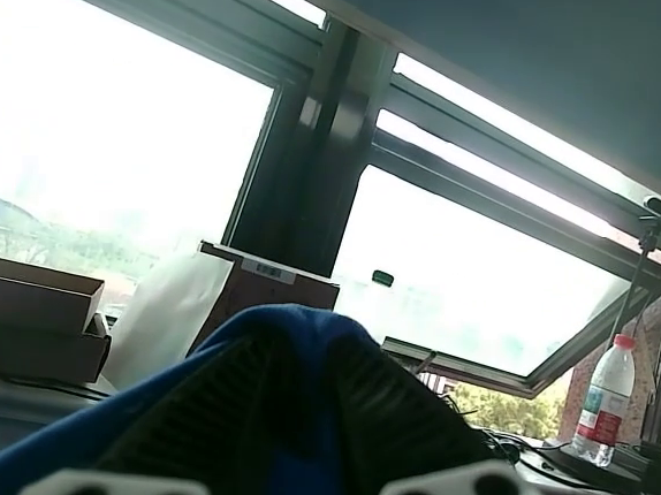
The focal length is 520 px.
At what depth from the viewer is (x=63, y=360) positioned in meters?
0.566

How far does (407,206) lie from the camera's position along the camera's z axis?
1.095 m

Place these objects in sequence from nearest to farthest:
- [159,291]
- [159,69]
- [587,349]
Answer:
[159,291], [159,69], [587,349]

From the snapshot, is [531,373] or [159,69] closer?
[159,69]

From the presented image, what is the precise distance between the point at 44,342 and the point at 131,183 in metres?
0.399

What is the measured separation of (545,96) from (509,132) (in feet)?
0.808

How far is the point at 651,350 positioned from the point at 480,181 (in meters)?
0.667

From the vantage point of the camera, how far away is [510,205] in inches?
44.01

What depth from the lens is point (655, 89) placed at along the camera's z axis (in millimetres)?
825

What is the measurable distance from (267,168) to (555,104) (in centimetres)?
47.4

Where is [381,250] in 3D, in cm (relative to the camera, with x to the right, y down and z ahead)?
(11.0, 0.6, 110.3)

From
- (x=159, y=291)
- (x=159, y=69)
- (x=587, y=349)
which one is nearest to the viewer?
(x=159, y=291)

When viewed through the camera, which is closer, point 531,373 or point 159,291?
point 159,291

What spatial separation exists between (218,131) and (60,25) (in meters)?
0.278

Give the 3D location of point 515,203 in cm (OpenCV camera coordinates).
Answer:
(40.4, -9.7, 112.5)

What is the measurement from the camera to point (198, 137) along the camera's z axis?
91.8 cm

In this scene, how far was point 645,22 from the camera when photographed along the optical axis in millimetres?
791

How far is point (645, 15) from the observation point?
2.583ft

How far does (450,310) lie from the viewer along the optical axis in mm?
1205

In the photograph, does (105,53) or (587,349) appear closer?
(105,53)

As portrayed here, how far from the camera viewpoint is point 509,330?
4.211ft

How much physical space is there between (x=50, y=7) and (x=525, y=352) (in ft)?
4.051

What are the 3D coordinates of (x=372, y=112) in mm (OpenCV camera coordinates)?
(73, -235, 898)
